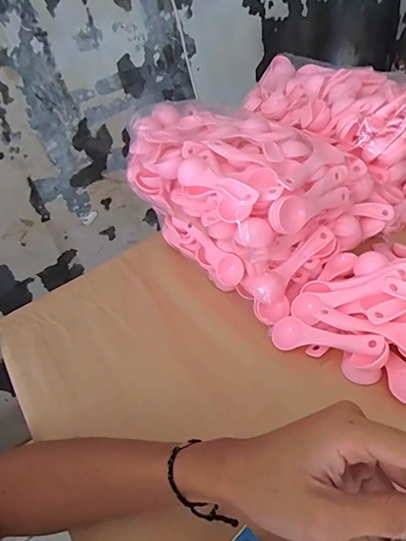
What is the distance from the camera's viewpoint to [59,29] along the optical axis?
87.8cm

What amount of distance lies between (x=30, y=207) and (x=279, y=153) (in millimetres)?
792

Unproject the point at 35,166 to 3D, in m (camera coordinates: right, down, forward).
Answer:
(-0.405, -0.250, 0.990)

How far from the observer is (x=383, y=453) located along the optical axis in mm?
195

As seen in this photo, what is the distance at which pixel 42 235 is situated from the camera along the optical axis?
1.079 metres

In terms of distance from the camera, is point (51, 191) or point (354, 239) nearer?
point (354, 239)

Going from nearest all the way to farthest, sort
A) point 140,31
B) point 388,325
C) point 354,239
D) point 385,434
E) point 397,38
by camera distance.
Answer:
point 385,434, point 388,325, point 354,239, point 140,31, point 397,38

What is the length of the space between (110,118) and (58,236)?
0.337 m

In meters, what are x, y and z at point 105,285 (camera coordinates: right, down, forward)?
(-0.129, 0.020, 0.537)

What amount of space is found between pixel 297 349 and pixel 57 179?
831mm

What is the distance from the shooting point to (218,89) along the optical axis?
1.127 meters

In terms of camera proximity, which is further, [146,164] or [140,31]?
[140,31]

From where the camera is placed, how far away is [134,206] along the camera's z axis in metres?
1.175

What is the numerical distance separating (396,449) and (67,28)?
995 mm

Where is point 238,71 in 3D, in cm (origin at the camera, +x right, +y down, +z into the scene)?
(10.0, -56.0, 113.9)

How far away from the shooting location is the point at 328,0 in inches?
46.65

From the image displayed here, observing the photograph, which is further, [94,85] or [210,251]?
[94,85]

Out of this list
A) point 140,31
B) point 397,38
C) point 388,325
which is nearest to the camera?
point 388,325

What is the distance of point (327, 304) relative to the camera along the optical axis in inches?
16.64

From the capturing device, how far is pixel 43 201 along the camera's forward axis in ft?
3.417

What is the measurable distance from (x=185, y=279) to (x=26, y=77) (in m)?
0.697

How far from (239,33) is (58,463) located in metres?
1.123

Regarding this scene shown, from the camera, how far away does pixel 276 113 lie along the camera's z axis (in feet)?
1.892
